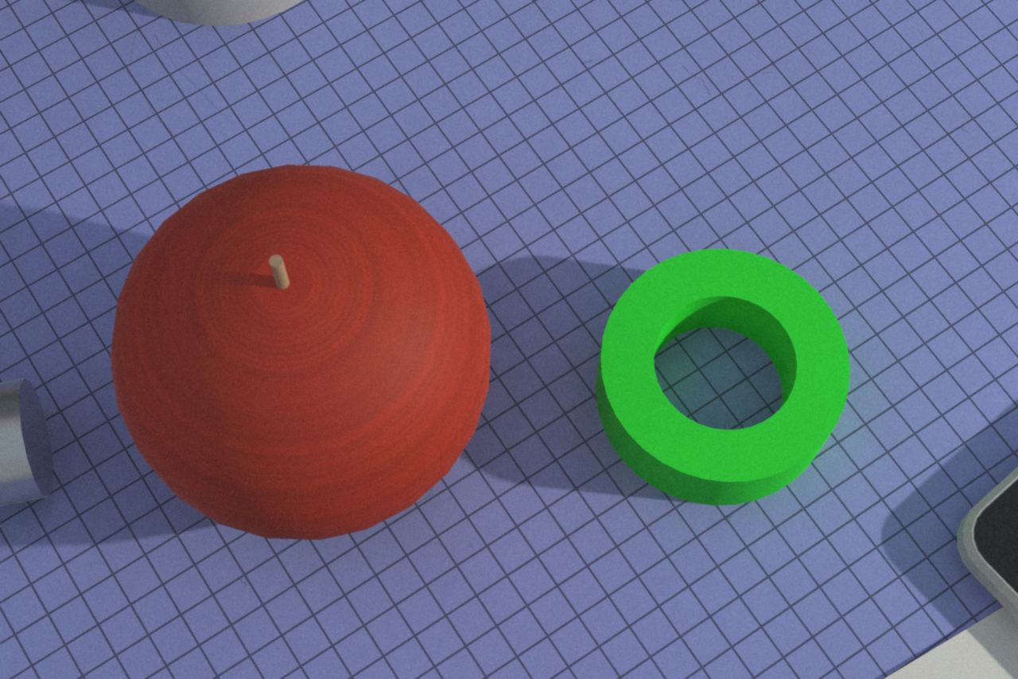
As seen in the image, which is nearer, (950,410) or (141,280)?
(141,280)

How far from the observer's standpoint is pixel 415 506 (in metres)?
0.358

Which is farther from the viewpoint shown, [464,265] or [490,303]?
[490,303]

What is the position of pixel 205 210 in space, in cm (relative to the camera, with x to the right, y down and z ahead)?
(-6.0, -2.6, 31.1)

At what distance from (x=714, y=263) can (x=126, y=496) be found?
14.4 cm

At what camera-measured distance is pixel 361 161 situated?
0.390m

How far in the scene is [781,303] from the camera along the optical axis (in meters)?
0.356

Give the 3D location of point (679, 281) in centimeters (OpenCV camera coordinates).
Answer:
(3.9, -1.3, 35.8)

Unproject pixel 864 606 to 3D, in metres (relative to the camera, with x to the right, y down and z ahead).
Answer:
(0.079, 0.060, 0.350)

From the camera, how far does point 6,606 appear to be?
1.143 feet

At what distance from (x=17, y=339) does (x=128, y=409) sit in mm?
73

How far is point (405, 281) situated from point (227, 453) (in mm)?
47

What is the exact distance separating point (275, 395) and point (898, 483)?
0.150m

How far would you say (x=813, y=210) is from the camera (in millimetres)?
386

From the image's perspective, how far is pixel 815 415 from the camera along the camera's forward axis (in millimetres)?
347

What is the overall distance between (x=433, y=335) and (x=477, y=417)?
0.096 feet

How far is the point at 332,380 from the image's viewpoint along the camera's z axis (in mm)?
296

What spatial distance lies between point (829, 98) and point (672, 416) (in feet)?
0.341

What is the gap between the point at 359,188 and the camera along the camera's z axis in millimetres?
316

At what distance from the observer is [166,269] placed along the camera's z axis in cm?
30.6

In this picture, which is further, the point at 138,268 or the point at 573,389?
the point at 573,389
